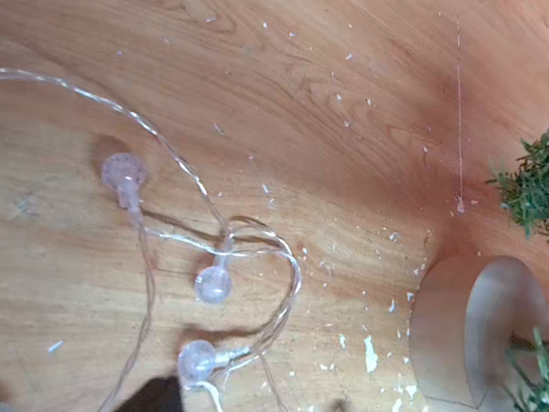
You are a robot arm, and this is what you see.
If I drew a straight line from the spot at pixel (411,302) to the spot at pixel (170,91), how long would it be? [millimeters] approx. 203 millimetres
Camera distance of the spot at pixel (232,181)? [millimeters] approx. 243 millimetres
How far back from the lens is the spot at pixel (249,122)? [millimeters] approx. 251 millimetres
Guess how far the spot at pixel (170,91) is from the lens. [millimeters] approx. 232 millimetres
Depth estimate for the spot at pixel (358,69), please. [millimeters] approx. 294 millimetres
